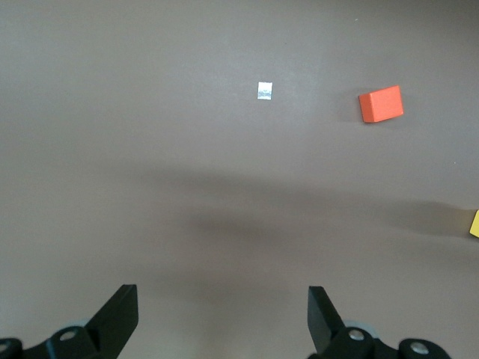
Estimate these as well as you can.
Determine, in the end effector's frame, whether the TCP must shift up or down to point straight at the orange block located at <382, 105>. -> up
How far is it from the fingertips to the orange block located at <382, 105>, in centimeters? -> 42.9 centimeters
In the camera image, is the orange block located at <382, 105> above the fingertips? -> yes
